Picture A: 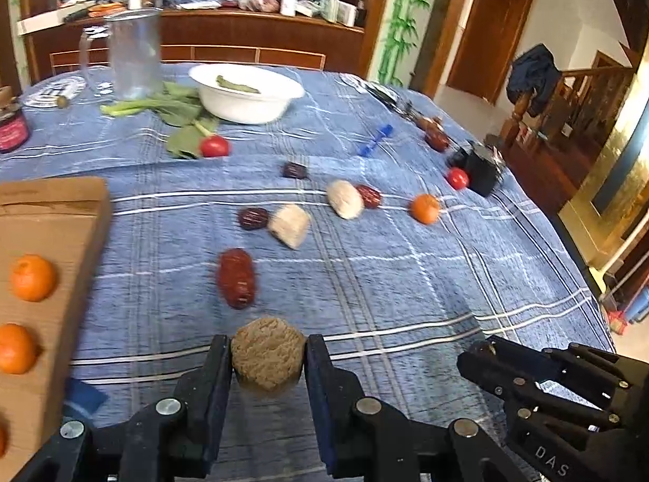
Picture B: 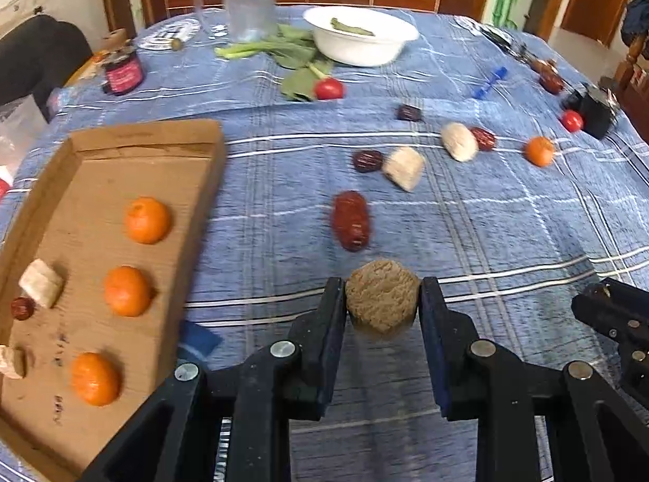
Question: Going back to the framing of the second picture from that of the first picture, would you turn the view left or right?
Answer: Left.

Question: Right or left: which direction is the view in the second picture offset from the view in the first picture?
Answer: Left.

